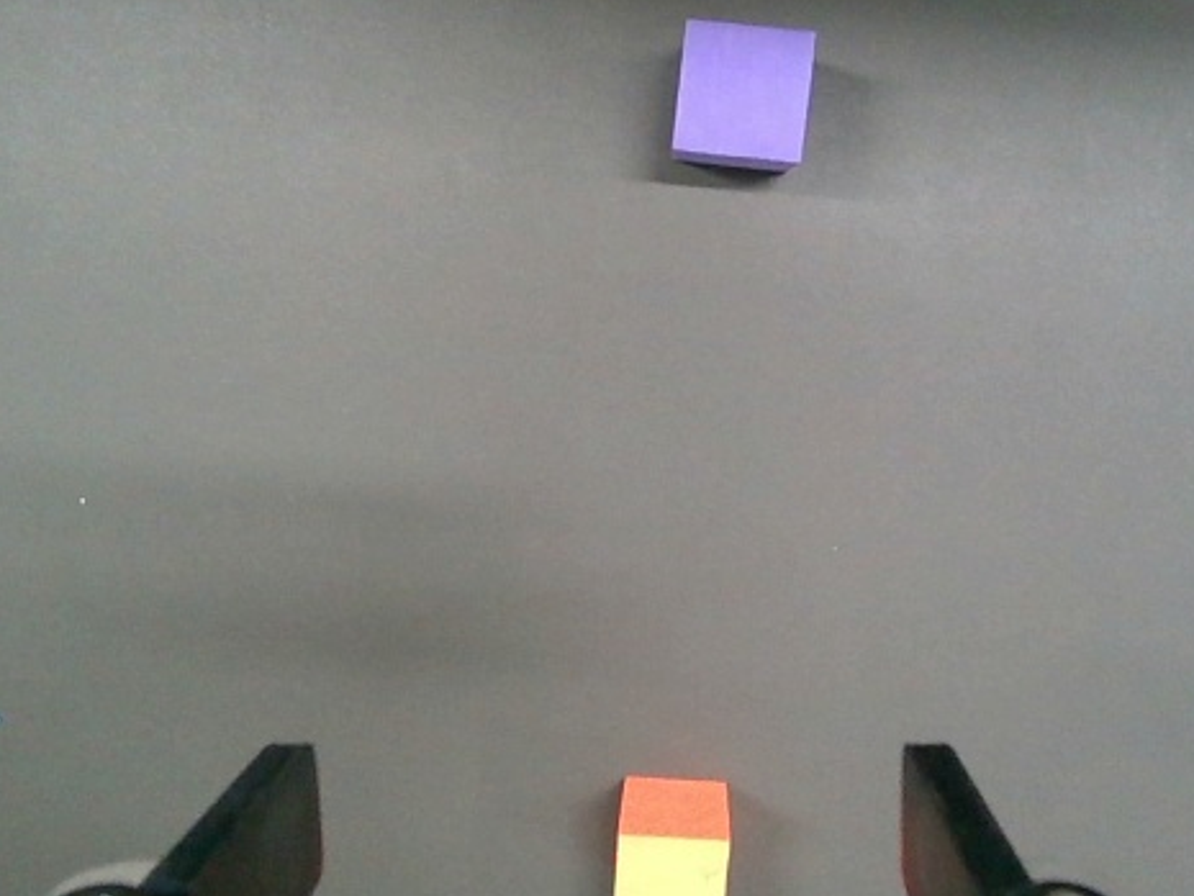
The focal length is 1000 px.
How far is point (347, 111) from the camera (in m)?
0.525
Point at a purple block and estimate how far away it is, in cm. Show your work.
Pixel: (743, 78)
Opposite edges: (736, 165), (751, 27)
Size in the image = sqrt((751 - 736)^2 + (165 - 27)^2) = 139 px
Physical size: about 6.3 cm
Distance from the camera = focal length * physical size / size in the image = 1000 * 6.3 / 139 = 45.3 cm
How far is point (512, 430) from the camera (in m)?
0.551
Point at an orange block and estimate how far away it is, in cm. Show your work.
Pixel: (676, 820)
Opposite edges: (616, 857), (726, 863)
Size in the image = sqrt((726 - 616)^2 + (863 - 857)^2) = 110 px
Physical size: about 5.9 cm
Distance from the camera = focal length * physical size / size in the image = 1000 * 5.9 / 110 = 53.6 cm
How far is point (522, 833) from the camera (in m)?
0.591
